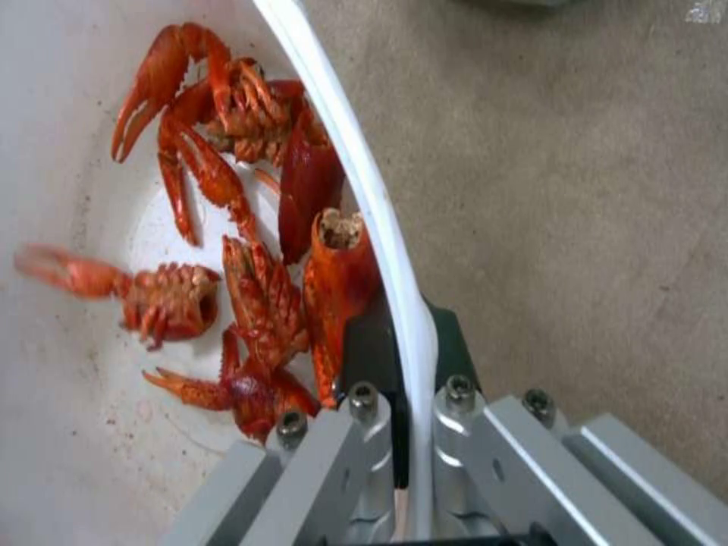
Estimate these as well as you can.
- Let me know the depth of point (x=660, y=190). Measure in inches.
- About 23.6 in
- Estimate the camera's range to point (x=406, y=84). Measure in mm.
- About 771 mm
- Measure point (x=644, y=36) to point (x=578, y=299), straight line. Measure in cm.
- About 33.8 cm
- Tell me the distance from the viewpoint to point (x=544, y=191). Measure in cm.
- About 67.5 cm
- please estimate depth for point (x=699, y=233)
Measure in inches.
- About 22.9 in
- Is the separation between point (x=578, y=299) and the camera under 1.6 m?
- Yes
